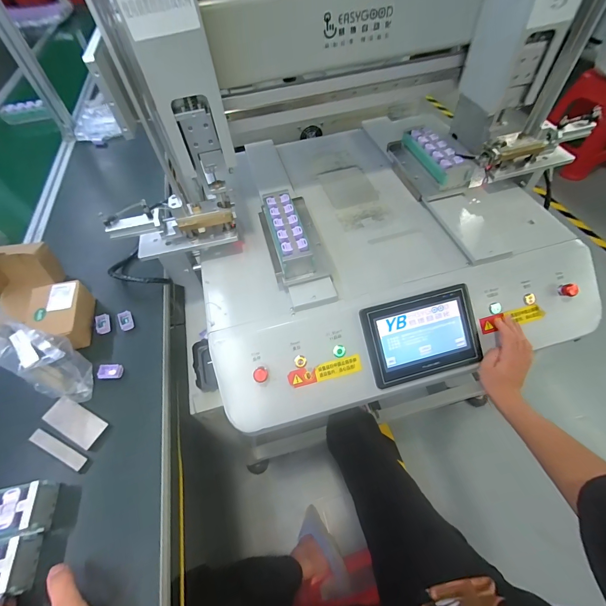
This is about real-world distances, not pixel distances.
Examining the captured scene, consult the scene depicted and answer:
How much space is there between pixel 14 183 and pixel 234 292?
121.9cm

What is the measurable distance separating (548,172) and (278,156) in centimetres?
64.5

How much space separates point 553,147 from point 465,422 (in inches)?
35.48

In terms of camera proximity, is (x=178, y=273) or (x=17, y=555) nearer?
(x=17, y=555)

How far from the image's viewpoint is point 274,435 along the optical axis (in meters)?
1.081

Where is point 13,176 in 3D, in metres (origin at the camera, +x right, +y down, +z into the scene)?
(-1.100, -0.480, 1.209)

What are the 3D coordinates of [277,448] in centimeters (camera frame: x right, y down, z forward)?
(-8.5, 49.2, 107.3)

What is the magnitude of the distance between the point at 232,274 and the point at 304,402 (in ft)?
0.913

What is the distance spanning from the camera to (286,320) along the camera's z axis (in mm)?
553

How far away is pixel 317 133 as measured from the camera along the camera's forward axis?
1001mm

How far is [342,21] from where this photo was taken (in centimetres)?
49.4

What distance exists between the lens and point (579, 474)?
1.370 feet

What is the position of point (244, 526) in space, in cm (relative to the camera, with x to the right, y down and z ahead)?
(-19.3, 73.8, 104.8)

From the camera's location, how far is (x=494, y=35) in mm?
509

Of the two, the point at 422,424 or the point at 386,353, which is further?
the point at 422,424

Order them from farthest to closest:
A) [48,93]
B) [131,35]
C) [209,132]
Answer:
[48,93], [209,132], [131,35]

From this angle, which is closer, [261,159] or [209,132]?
[209,132]

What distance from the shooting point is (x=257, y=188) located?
0.741m

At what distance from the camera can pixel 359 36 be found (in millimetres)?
515

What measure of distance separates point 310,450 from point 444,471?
47.9 centimetres

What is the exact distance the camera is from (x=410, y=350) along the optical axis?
56.7 centimetres

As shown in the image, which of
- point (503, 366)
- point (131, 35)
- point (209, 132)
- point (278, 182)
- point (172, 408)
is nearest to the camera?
point (131, 35)

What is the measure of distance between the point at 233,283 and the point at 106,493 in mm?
382
